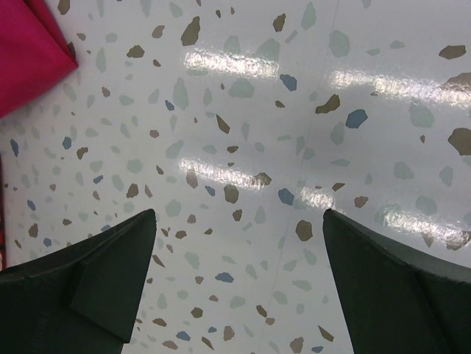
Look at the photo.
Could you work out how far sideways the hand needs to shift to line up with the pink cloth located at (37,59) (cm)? 19 cm left
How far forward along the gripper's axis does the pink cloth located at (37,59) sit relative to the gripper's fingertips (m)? About 0.17 m
